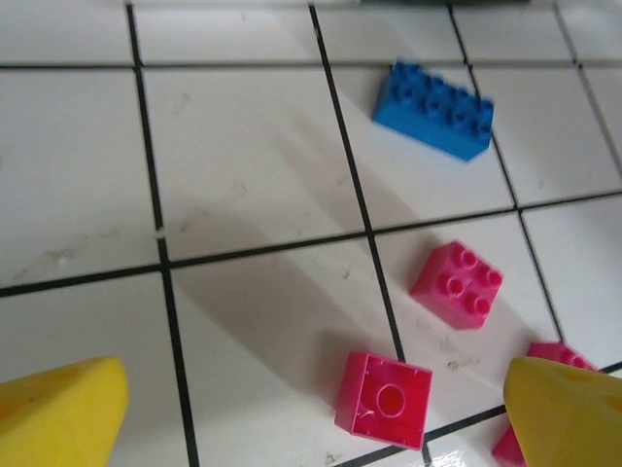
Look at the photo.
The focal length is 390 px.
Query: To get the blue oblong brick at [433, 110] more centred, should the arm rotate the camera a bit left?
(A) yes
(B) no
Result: B
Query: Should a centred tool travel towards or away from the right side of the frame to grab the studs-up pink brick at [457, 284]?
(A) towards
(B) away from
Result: A
